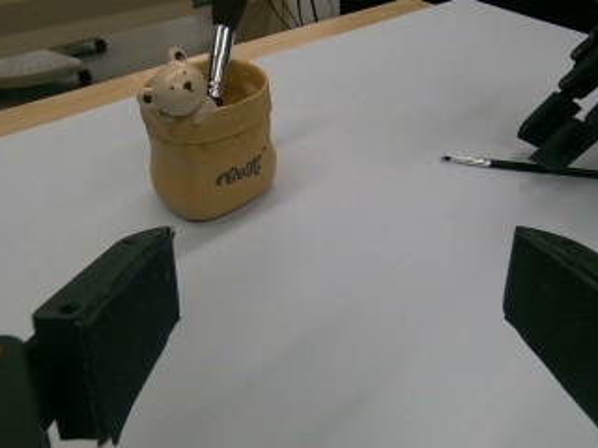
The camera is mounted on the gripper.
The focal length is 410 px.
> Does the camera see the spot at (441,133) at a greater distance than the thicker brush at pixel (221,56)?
Yes.
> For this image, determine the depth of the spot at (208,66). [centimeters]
26.3cm.
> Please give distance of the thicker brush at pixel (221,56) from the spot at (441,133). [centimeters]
19.6cm.
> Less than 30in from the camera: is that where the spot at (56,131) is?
Yes.
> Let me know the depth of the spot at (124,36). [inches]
82.1in.
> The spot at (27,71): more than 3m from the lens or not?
No.
